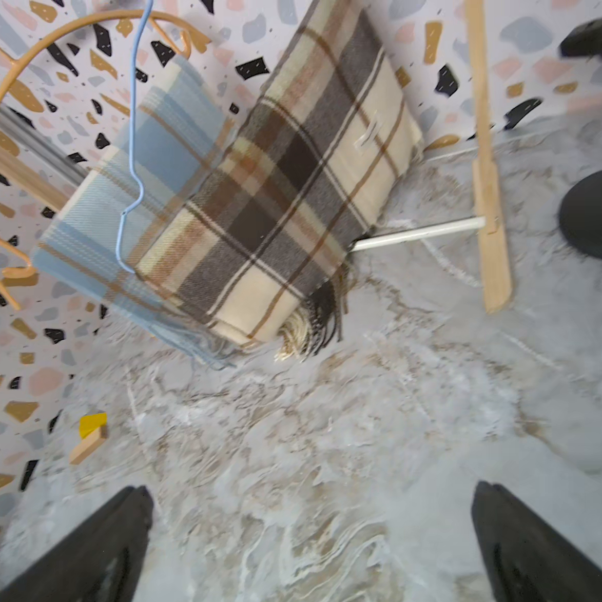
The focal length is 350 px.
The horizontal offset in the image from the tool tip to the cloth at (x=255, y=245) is 7.0cm to the left.
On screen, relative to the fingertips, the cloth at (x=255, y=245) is higher.
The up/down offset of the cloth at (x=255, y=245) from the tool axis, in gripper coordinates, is 2.9cm down.
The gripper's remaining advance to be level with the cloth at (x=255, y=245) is 31.4cm.
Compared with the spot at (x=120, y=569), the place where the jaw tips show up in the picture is higher.
